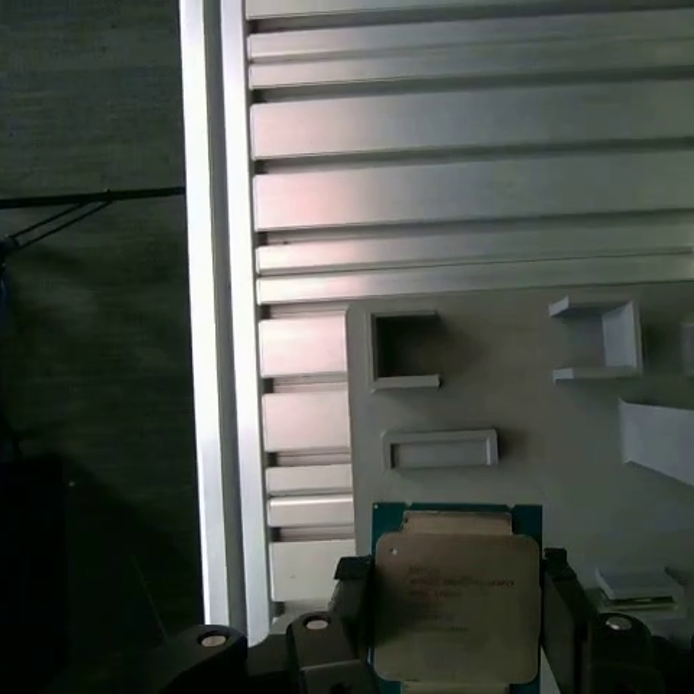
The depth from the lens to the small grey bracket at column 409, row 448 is 29 centimetres.
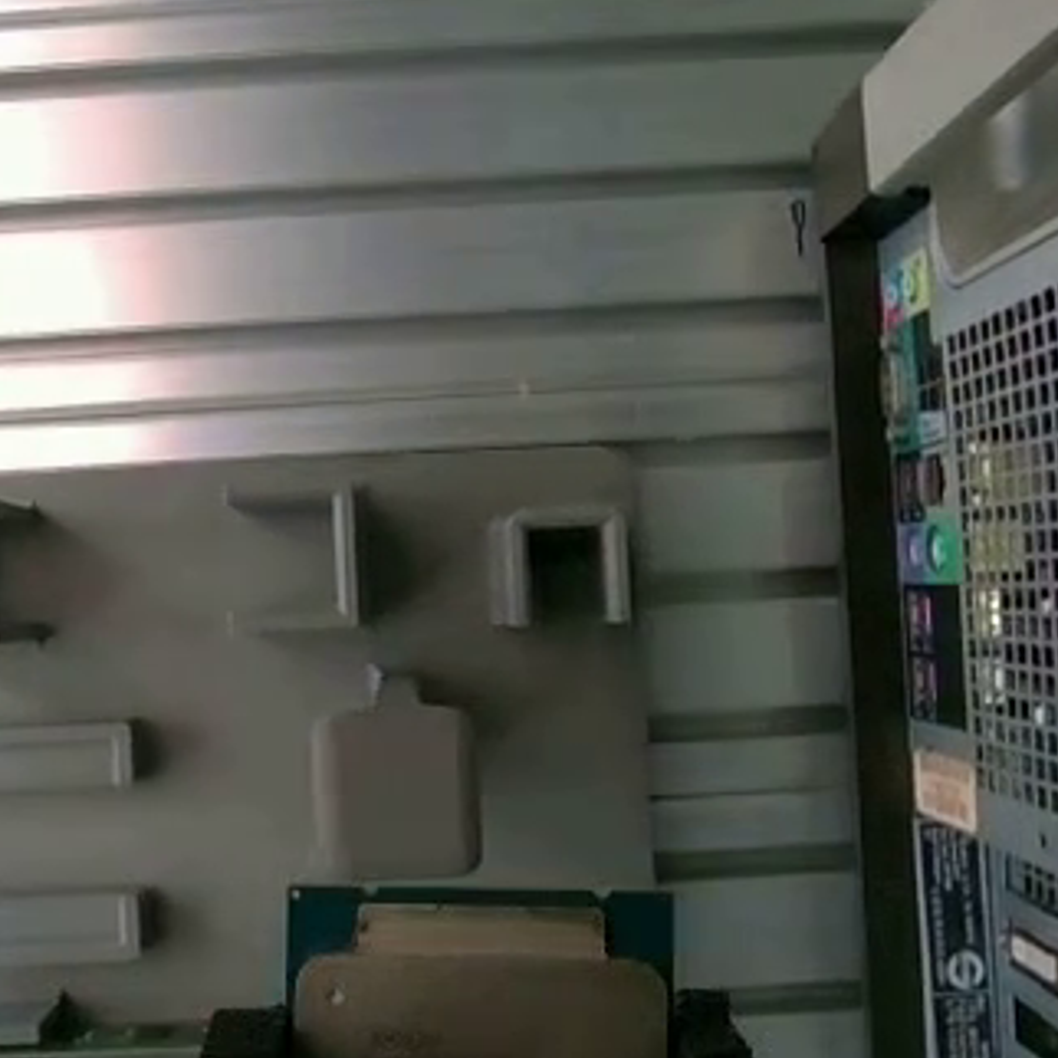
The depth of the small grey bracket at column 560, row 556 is 36 centimetres.
